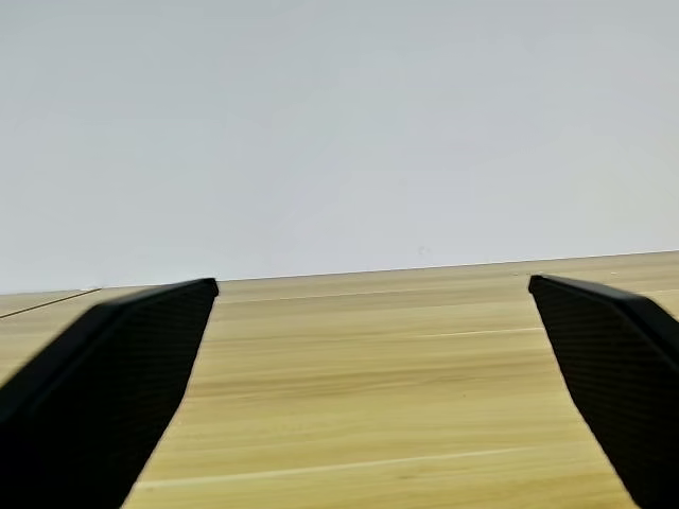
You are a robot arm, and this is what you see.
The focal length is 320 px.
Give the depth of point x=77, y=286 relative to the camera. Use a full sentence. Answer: The estimated depth of point x=77, y=286 from the camera is 61.8 centimetres.
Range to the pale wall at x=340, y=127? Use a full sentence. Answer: The pale wall at x=340, y=127 appears at a camera distance of 58.1 centimetres.
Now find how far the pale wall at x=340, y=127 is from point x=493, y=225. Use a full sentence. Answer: The distance from point x=493, y=225 to the pale wall at x=340, y=127 is 35.0 centimetres.
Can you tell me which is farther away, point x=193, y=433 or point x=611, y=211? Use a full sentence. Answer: Between point x=611, y=211 and point x=193, y=433, the one that lies farther from the camera is point x=611, y=211.
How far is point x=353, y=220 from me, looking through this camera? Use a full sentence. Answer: The estimated depth of point x=353, y=220 from the camera is 62.0 centimetres.
